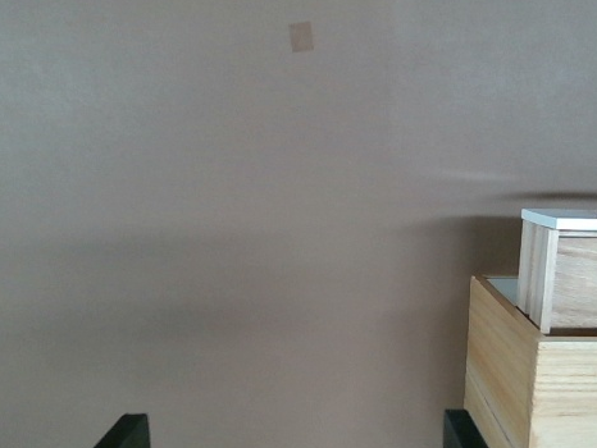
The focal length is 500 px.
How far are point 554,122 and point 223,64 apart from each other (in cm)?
37.7

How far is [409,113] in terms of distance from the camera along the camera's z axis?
0.554 meters

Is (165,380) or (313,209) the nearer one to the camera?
(313,209)

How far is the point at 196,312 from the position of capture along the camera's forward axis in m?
0.613

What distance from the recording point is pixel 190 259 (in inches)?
23.71

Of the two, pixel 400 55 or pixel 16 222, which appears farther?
pixel 16 222

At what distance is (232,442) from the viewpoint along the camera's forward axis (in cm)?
63.9

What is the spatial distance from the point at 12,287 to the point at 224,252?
0.268 metres

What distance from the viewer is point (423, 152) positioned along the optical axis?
560 mm

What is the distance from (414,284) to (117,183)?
0.370 m

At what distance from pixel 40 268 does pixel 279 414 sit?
0.345 metres

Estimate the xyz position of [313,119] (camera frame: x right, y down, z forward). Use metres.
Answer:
(0.017, -0.118, 0.564)

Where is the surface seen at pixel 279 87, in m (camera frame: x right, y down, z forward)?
(-0.020, -0.152, 0.561)

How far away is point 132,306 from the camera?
618mm

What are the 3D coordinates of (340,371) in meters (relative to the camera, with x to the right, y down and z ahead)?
(0.052, 0.184, 0.612)

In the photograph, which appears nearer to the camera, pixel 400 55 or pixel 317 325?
pixel 400 55

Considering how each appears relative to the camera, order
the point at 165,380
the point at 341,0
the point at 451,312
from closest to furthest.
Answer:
the point at 341,0
the point at 451,312
the point at 165,380

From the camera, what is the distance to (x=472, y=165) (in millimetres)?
558

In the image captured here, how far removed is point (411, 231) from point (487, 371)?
6.91 inches

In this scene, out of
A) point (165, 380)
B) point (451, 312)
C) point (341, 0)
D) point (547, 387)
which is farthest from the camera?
point (165, 380)

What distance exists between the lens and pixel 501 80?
54.1cm

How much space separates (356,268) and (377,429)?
215mm

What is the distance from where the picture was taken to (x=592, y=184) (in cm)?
55.0
